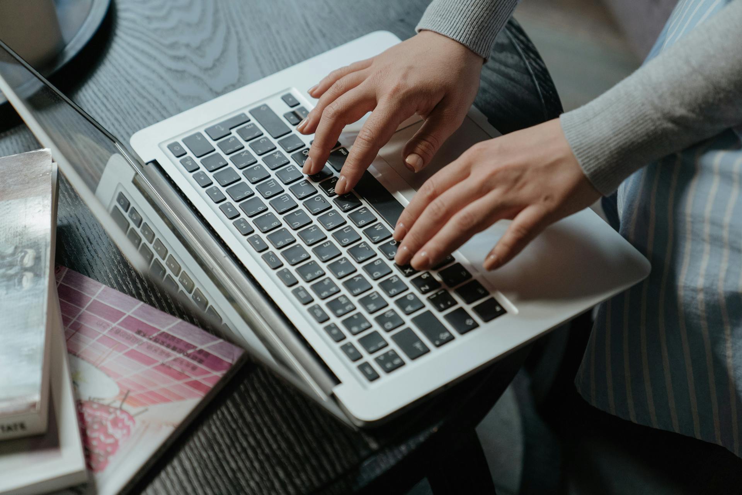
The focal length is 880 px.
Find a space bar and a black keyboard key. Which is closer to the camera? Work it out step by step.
Space bar: pixel (379, 198), depth ≈ 74.8 cm
Black keyboard key: pixel (433, 329), depth ≈ 66.3 cm
Comparison: 66.3 < 74.8
Closer: black keyboard key
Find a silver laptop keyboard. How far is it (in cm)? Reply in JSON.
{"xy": [331, 240], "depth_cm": 71.7}
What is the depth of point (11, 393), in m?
0.60
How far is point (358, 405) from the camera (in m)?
0.63
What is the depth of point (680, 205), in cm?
71.6
